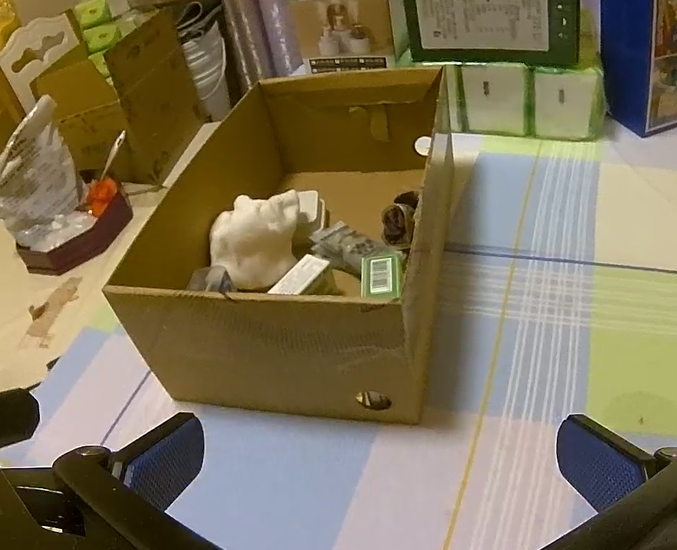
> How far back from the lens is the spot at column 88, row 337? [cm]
approx. 52.2 cm
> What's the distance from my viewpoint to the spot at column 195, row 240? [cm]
approx. 47.7 cm
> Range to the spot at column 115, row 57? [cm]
approx. 117.2 cm
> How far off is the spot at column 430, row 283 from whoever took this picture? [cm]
approx. 40.6 cm
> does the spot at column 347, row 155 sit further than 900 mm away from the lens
no
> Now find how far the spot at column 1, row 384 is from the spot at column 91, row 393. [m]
approx. 0.619 m
